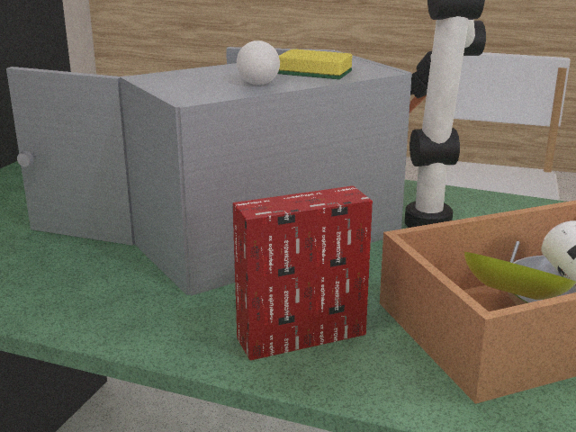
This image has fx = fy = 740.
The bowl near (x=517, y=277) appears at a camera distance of 95 cm.
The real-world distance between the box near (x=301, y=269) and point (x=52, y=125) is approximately 56 cm.
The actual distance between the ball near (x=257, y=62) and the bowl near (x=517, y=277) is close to 49 cm.
